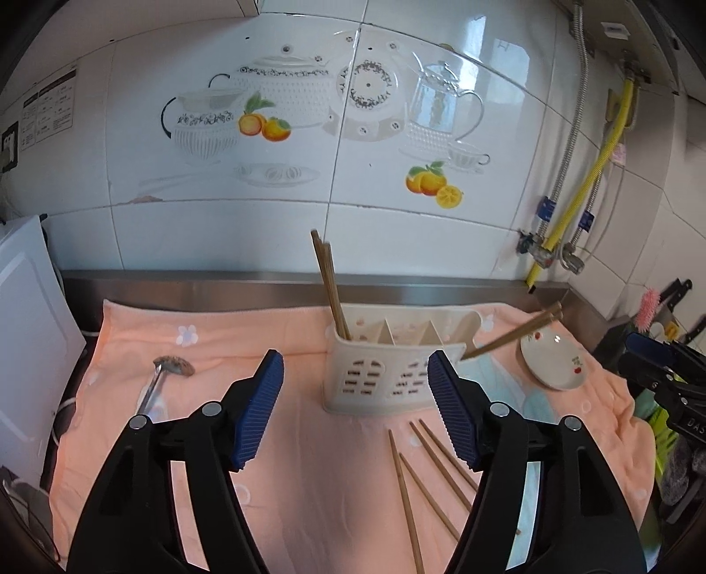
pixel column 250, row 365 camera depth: 36.8cm
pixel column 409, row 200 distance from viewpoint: 36.8cm
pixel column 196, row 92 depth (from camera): 21.9cm
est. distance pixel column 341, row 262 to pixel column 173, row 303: 27.1cm
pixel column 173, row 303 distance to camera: 34.6cm
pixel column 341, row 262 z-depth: 40.3cm
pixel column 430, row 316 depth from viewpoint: 33.7cm
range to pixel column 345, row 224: 37.0cm
